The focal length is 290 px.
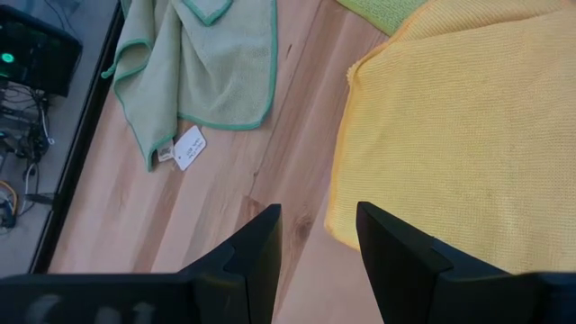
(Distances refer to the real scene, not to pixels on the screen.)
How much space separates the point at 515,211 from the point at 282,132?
19.7 centimetres

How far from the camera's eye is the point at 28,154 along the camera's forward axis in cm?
247.3

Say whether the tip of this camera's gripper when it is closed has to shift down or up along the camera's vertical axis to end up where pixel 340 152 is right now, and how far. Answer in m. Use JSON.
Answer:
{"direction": "up", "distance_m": 0.030}

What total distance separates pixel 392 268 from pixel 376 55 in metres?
0.216

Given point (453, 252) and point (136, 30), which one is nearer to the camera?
point (453, 252)

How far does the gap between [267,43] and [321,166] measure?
0.149 metres

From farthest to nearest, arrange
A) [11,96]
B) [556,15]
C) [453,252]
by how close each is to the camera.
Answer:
[11,96]
[556,15]
[453,252]

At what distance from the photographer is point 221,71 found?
329 millimetres

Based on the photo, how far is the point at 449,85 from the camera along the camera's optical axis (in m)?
0.223

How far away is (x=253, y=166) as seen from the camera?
30.3 centimetres

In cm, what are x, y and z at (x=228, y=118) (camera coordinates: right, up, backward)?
(-6.9, 5.2, -32.3)

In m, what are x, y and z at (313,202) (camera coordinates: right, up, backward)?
(0.021, -0.033, -0.265)

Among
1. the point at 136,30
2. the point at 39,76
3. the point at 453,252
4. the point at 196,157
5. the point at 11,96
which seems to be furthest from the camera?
the point at 11,96

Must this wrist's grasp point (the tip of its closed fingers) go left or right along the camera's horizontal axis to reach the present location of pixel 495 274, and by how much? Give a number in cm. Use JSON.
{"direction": "right", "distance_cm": 3.0}

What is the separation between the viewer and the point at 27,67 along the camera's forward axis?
2111 mm

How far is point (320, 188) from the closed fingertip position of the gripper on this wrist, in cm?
15.5

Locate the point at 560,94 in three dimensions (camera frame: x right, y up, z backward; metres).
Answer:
(0.178, 0.046, -0.190)

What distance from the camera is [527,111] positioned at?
0.197 metres

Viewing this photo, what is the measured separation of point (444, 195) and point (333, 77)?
140 mm

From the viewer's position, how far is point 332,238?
0.828ft

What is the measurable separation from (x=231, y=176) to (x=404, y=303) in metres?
0.262

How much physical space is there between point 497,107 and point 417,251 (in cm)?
19.3

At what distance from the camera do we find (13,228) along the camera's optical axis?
2.468m

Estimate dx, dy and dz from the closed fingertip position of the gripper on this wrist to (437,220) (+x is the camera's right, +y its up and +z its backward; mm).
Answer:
(98, -21, -103)

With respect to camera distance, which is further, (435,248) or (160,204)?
(160,204)

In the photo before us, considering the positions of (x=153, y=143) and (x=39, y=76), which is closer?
(x=153, y=143)

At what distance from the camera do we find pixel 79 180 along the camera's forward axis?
46.3 cm
